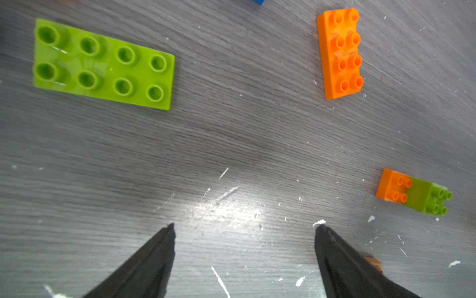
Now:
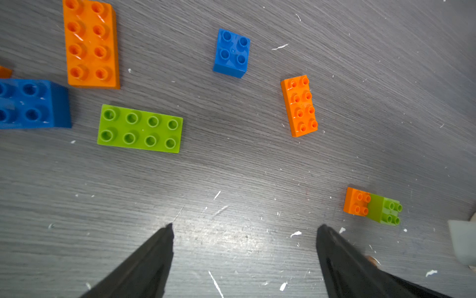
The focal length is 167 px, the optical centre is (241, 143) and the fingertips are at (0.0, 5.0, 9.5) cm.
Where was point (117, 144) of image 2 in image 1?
[68, 89]
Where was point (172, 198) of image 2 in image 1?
[162, 175]
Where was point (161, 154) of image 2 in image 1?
[144, 111]
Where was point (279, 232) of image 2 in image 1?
[300, 220]
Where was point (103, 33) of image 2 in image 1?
out of view
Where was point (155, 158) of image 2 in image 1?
[135, 116]
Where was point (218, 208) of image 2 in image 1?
[225, 191]
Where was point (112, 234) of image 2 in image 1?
[77, 222]
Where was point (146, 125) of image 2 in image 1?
[114, 60]
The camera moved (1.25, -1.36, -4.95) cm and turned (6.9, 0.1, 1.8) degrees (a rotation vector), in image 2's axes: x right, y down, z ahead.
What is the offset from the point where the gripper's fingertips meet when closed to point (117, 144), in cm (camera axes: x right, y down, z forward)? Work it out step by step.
Same point in image 1: (68, 89)
Lens distortion: small
Without the rotation = (68, 89) rotated by (-6.9, -0.1, -1.8) degrees = (71, 116)
Parallax in x = 71 - 117 = -46 px
Pixels from centre = 71 - 241 = -170 px
Depth = (focal length * move right - pixels from centre * move ahead) / parallax = (167 * 1.25 - (-170) * (-4.95)) / (-46) = (208.75 - 841.5) / (-46) = -632.75 / (-46) = 13.8 cm
Right of the camera: about -10.4 cm
Down from the camera: about 0.1 cm
From the fingertips = (right, down, depth) - fingertips = (-10.4, 0.1, 13.8) - (0.0, 5.0, 9.5) = (-10.4, -4.9, 4.3) cm
Between the fingers? no
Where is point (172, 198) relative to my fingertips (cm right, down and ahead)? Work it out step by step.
Same point in image 1: (162, 175)
Lens distortion: small
Without the rotation = (162, 175) rotated by (-6.9, -0.1, -1.8) degrees = (160, 199)
Parallax in x = 160 - 172 = -12 px
Pixels from centre = 160 - 241 = -81 px
Depth = (focal length * move right - pixels from centre * move ahead) / parallax = (167 * 1.25 - (-81) * (-4.95)) / (-12) = (208.75 - 400.95) / (-12) = -192.2 / (-12) = 16.0 cm
Right of the camera: about -6.7 cm
Down from the camera: about 4.9 cm
From the fingertips = (right, down, depth) - fingertips = (-6.7, 4.9, 16.0) - (0.0, 5.0, 9.5) = (-6.7, -0.1, 6.5) cm
Between the fingers? no
